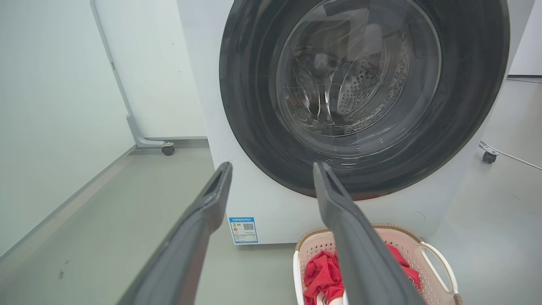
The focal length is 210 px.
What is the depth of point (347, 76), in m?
0.393
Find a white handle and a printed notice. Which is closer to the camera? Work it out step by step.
White handle: at (424, 245), depth ≈ 44.6 cm
Printed notice: at (241, 223), depth ≈ 57.2 cm
Depths: 44.6 < 57.2
Closer to the camera: white handle
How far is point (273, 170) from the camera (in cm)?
43.5
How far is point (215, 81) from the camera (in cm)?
36.8
